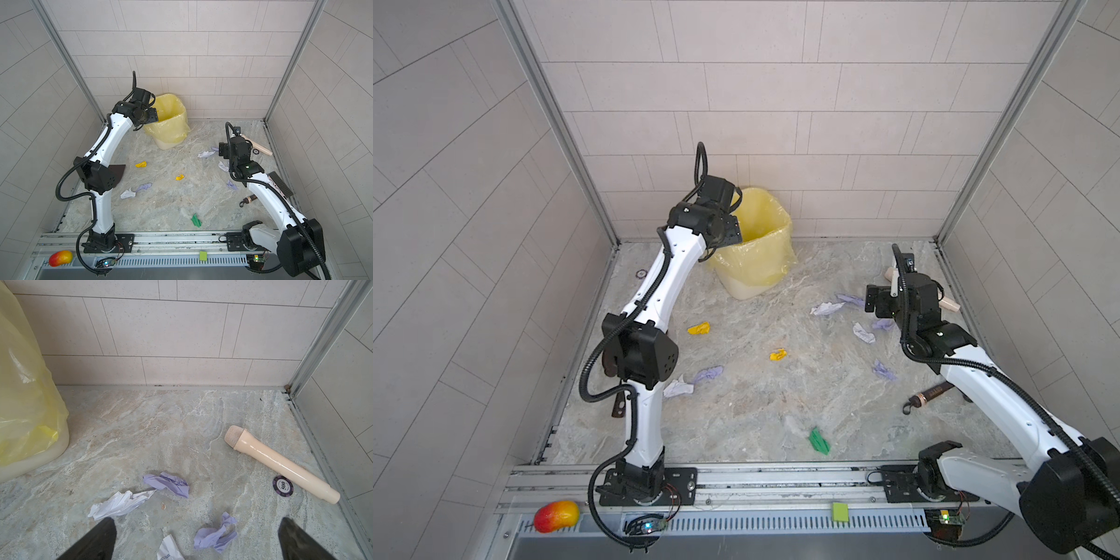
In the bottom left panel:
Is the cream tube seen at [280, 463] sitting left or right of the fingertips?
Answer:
right
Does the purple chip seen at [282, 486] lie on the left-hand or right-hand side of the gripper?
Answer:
right
